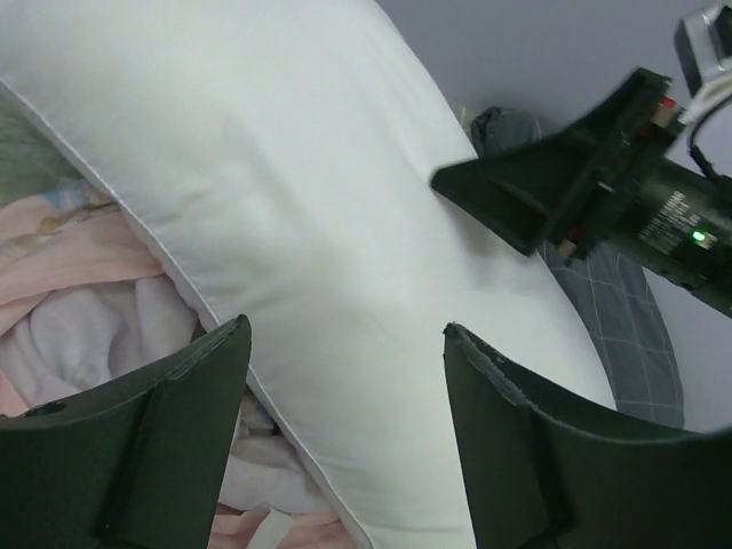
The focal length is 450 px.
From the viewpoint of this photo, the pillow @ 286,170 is 238 mm away.
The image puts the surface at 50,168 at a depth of 332 mm.
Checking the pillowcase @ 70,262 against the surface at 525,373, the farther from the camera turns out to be the pillowcase @ 70,262.
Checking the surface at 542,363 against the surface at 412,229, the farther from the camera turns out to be the surface at 542,363.
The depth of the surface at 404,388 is 260 mm.
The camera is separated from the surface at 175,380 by 93 mm.
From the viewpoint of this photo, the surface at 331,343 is 252 mm away.
